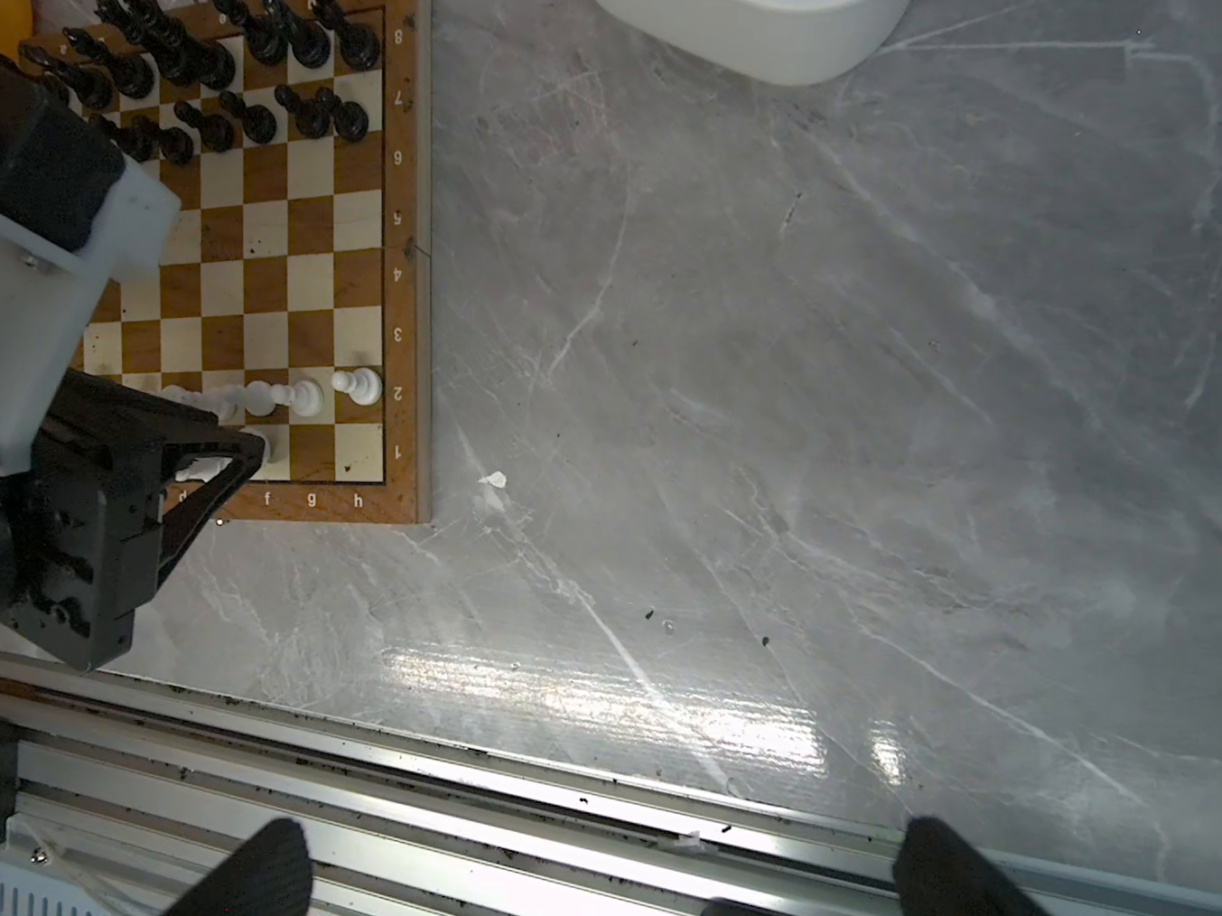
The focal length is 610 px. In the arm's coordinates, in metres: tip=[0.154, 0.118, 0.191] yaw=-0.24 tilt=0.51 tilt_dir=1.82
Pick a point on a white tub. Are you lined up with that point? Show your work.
White tub: pixel (793, 32)
Spot straight below the gripper: (698, 614)
Gap right in the picture ≈ 0.037 m
Gap up in the picture ≈ 0.195 m
Picture right, in the arm's axes = (cos(yaw), sin(yaw)) = (cos(-0.24), sin(-0.24)) = (0.971, -0.238)
Picture up, in the arm's axes = (-sin(yaw), cos(yaw)) = (0.238, 0.971)
Move = gap right × picture right + gap up × picture up = 0.037 × (0.971, -0.238) + 0.195 × (0.238, 0.971) = (0.082, 0.181) m
Goal = tip + move = (0.154, 0.118) + (0.082, 0.181) = (0.236, 0.299) m
Distance to move = √(0.082² + 0.181²) = 0.199 m
Lined up (within 0.02 m)? 0.199 ≥ 0.02, so no
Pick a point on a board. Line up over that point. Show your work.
Board: pixel (287, 291)
Spot straight below the gripper: (698, 614)
Gap right in the picture ≈ -0.194 m
Gap up in the picture ≈ 0.142 m
Picture right, in the arm's axes = (cos(yaw), sin(yaw)) = (cos(-0.24), sin(-0.24)) = (0.971, -0.238)
Picture up, in the arm's axes = (-sin(yaw), cos(yaw)) = (0.238, 0.971)
Move = gap right × picture right + gap up × picture up = -0.194 × (0.971, -0.238) + 0.142 × (0.238, 0.971) = (-0.155, 0.184) m
Goal = tip + move = (0.154, 0.118) + (-0.155, 0.184) = (-0.001, 0.302) m
Distance to move = √((-0.155)² + 0.184²) = 0.241 m
Lined up to begin with (within 0.02 m)? 0.241 ≥ 0.02, so no
